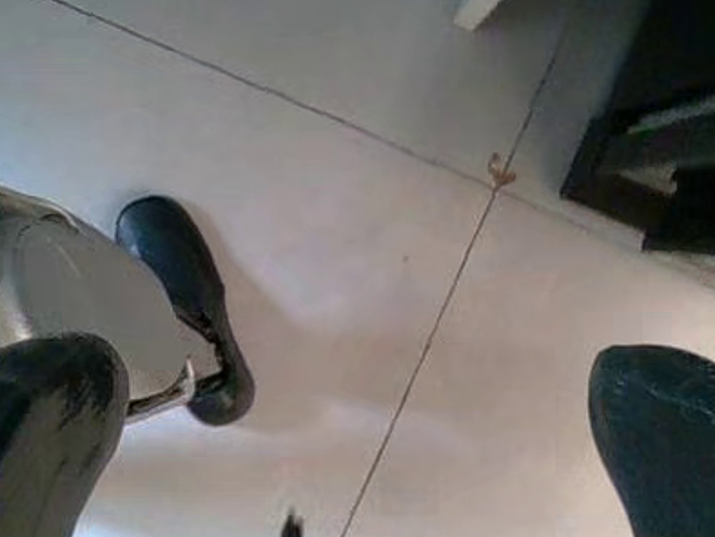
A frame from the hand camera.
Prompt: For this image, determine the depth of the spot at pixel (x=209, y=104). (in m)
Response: Its depth is about 0.605 metres.

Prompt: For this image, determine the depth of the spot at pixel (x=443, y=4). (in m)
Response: Its depth is about 0.610 metres.

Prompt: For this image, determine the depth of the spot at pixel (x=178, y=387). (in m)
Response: Its depth is about 0.374 metres.

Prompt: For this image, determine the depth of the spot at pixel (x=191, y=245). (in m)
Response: Its depth is about 0.597 metres.

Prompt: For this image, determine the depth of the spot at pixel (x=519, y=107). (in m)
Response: Its depth is about 0.620 metres.

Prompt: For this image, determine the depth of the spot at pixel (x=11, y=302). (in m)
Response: Its depth is about 0.226 metres.

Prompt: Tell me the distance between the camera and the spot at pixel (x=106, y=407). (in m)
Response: Roughly 0.097 metres from the viewpoint.

